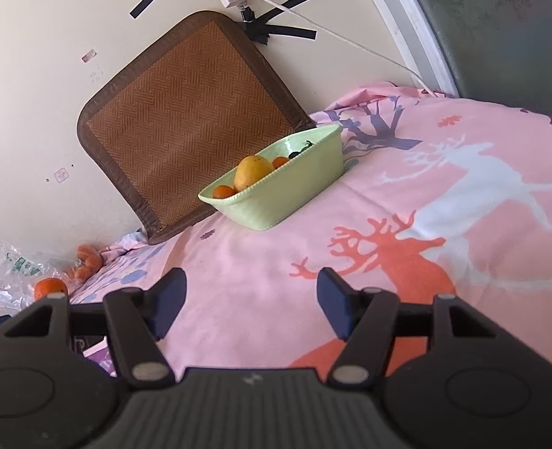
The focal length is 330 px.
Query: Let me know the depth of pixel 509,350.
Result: 6cm
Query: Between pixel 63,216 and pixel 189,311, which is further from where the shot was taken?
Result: pixel 63,216
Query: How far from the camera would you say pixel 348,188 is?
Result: 35cm
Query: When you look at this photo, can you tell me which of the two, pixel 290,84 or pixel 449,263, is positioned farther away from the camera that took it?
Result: pixel 290,84
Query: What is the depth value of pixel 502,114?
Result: 29cm
